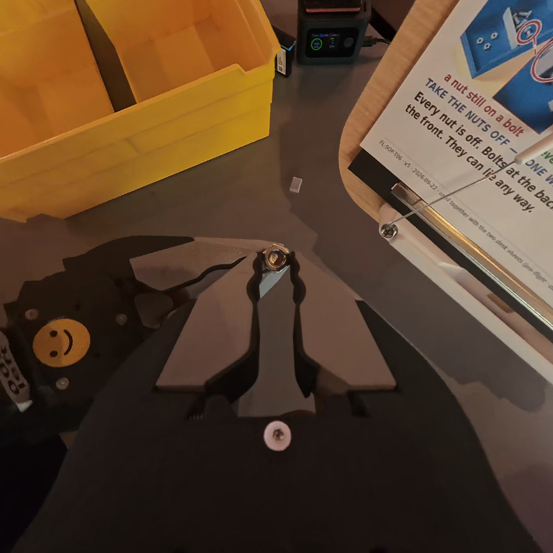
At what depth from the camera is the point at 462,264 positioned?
0.164 metres

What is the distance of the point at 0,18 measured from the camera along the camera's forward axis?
235 millimetres

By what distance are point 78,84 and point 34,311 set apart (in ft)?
1.093

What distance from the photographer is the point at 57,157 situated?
0.622 ft

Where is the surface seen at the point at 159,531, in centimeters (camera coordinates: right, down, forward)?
(-1.9, 4.2, 3.8)

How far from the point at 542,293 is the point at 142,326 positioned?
0.834 ft

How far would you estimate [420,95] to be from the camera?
13.3 cm

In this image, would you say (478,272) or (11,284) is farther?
(11,284)

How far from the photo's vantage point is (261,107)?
0.758ft

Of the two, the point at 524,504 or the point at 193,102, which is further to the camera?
the point at 524,504

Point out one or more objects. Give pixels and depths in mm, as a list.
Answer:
- lettered white tag (12, 380): 104 mm
- yellow smiley sticker (61, 342): 126 mm

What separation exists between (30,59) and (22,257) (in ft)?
0.760

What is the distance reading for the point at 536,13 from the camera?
0.098 meters

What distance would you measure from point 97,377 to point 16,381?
3.1cm

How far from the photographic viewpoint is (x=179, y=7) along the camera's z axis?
0.280 m

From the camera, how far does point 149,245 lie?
144 mm

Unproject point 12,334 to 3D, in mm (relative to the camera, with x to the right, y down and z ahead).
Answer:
(-137, 30, 120)

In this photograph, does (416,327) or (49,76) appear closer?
(416,327)
